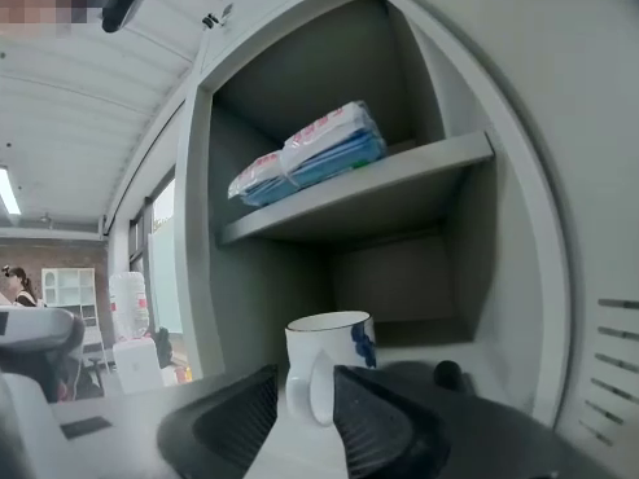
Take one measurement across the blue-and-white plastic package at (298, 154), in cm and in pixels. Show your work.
Real size ~ 4.1 cm
Edges: (290, 137), (314, 184)
Size in the image = sqrt((314 - 290)**2 + (184 - 137)**2) = 53 px
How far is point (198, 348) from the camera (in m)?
0.166
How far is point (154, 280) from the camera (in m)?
2.110
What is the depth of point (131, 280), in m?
1.070
